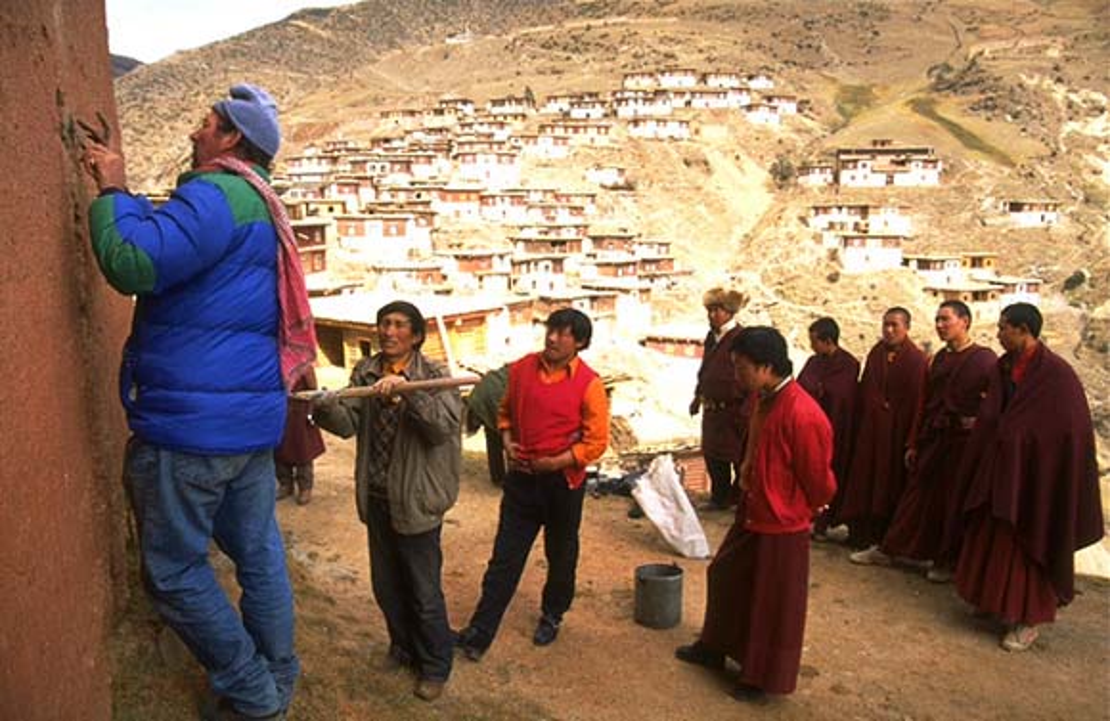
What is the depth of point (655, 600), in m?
4.87
